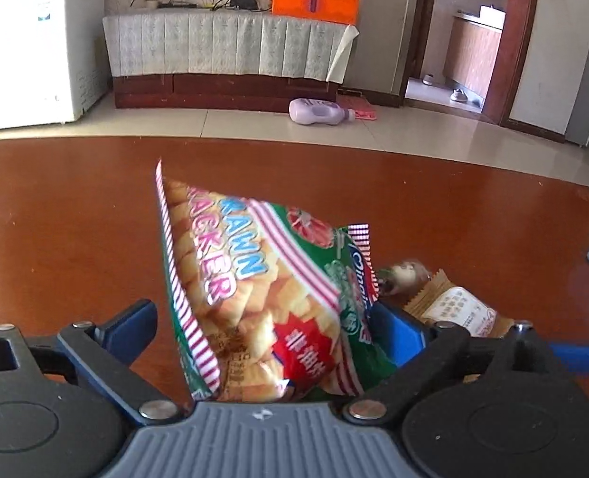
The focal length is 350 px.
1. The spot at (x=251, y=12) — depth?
1.513 m
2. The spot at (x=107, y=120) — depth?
1.510 m
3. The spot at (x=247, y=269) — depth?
0.110 m
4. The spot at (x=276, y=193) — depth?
0.298 m
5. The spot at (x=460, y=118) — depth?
2.272 m
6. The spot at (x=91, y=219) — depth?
0.241 m
